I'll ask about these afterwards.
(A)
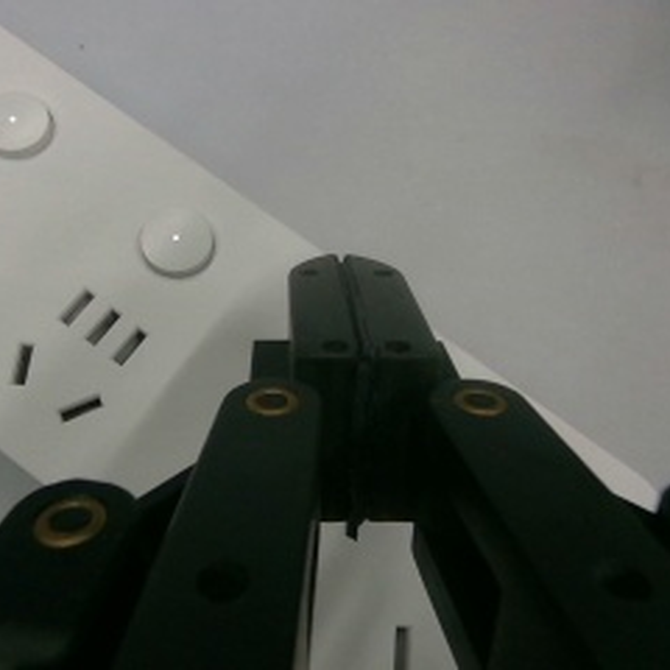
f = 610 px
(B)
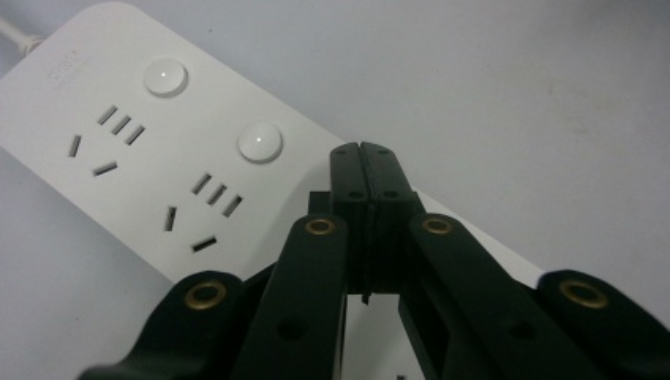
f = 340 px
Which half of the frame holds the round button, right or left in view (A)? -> left
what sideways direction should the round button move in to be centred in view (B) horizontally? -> right
